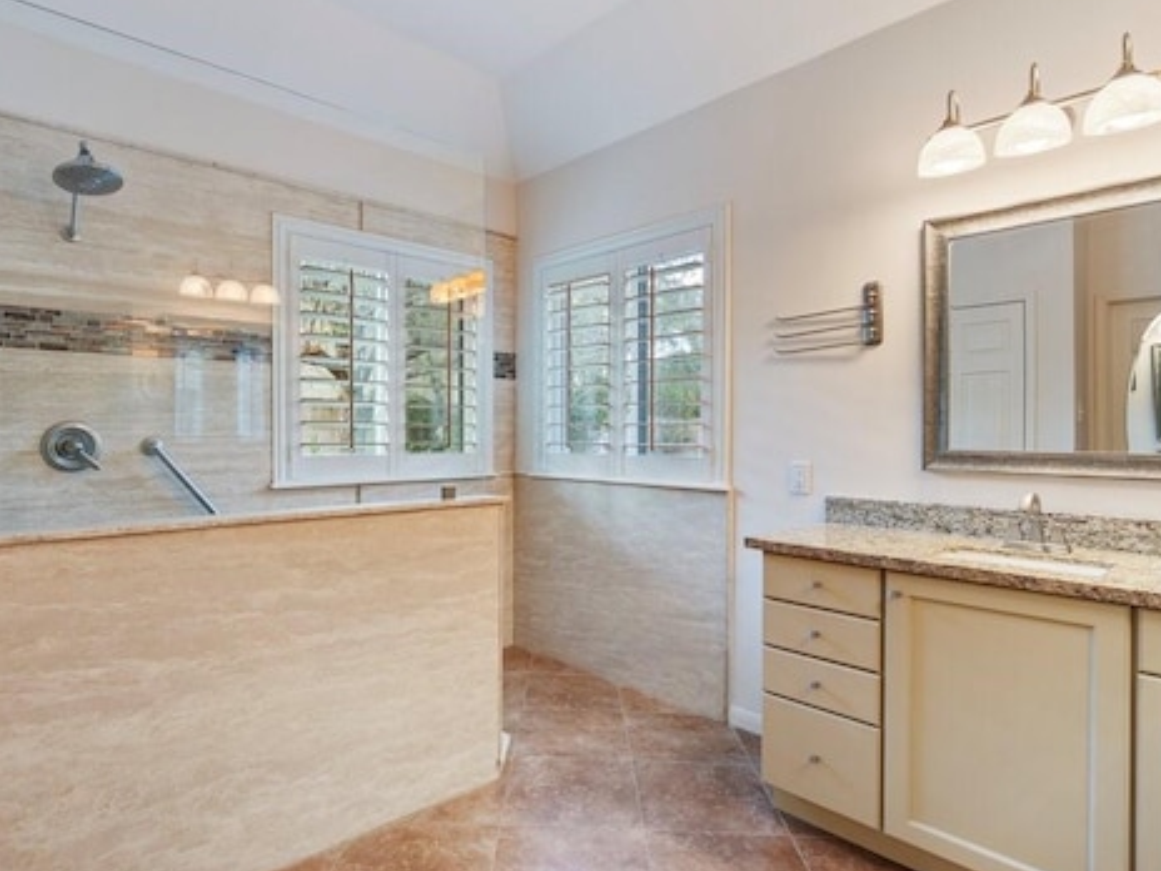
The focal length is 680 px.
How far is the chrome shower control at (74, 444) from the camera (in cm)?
237.3
